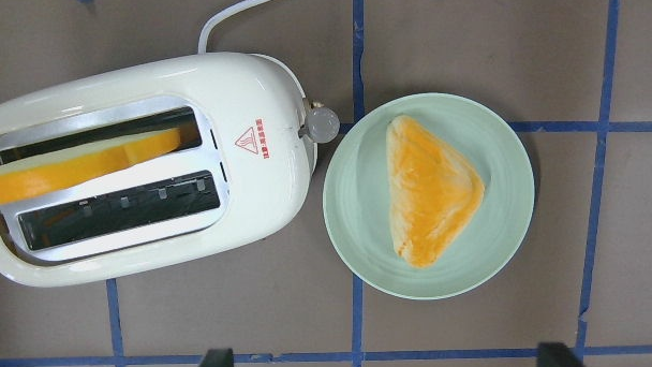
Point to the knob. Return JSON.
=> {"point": [323, 128]}
